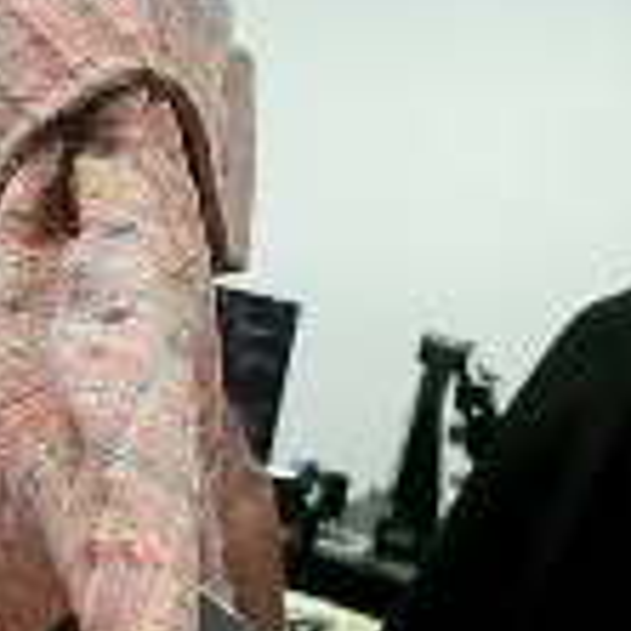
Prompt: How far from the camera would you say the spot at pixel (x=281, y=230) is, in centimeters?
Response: 441.4 centimeters from the camera.

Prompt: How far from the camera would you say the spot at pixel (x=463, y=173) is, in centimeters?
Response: 443.3 centimeters, roughly.

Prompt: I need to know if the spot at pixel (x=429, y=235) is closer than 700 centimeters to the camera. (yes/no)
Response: Yes.

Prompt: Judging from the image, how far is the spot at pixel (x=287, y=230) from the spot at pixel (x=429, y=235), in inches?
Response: I get 18.3 inches.

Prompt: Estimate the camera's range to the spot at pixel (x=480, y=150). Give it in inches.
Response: 174.9 inches from the camera.

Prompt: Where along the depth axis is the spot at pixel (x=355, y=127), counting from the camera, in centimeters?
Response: The depth is 445.5 centimeters.

